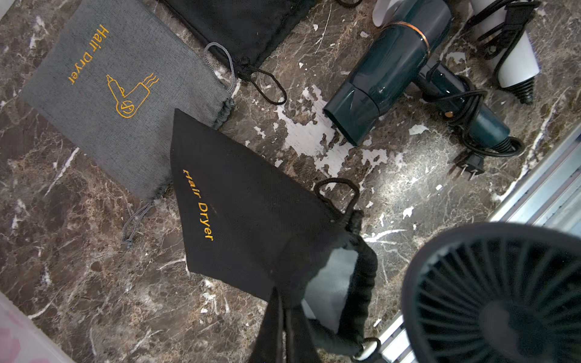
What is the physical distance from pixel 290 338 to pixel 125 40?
1.255 feet

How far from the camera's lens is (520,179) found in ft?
0.994

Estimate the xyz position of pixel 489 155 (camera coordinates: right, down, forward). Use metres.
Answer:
(0.263, -0.033, 0.280)

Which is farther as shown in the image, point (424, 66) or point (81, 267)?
point (81, 267)

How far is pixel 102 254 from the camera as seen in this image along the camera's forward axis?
294 millimetres

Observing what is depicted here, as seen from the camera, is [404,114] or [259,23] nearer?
[259,23]

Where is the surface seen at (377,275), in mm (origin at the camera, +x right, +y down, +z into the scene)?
(127, 129, 305)

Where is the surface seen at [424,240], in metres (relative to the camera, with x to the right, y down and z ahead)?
(0.193, 0.080, 0.304)

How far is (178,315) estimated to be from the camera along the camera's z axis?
0.984 ft

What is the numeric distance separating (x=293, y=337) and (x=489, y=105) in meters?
0.390

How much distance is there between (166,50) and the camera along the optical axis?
0.898ft

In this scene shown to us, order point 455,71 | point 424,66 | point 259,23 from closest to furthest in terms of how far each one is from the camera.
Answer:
1. point 424,66
2. point 259,23
3. point 455,71

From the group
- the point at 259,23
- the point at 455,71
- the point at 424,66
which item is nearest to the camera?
the point at 424,66

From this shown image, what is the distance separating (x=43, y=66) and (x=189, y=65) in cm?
21.0

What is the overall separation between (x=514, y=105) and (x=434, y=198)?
16.3 centimetres

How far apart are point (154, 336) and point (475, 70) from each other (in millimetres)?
590

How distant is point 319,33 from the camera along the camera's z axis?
28.7cm

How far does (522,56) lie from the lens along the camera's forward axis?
10.10 inches

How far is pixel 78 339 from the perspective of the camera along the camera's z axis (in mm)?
300

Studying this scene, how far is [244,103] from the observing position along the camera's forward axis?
11.35 inches

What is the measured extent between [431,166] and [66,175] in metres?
0.534

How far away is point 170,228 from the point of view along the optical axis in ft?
0.964
